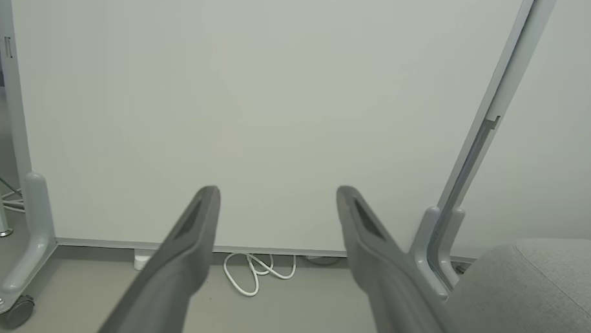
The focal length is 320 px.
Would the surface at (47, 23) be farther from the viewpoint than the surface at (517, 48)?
nope

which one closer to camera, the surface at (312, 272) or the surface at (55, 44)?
surface at (55, 44)

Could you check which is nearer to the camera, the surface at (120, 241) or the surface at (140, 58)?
surface at (140, 58)

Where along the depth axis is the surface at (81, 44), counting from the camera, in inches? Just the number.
22.2

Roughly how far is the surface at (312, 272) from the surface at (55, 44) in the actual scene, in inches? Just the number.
30.9

